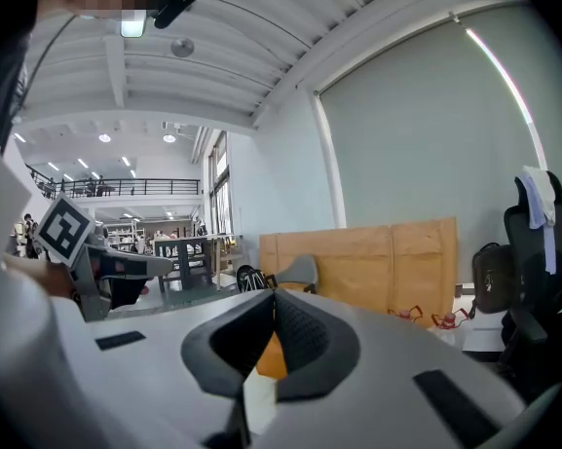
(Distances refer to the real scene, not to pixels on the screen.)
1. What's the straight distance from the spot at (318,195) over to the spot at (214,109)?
193.7 centimetres
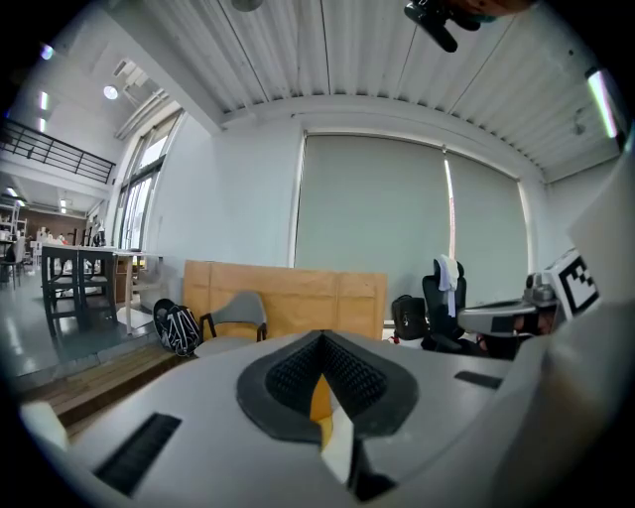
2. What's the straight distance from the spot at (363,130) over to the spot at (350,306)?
186.8 centimetres
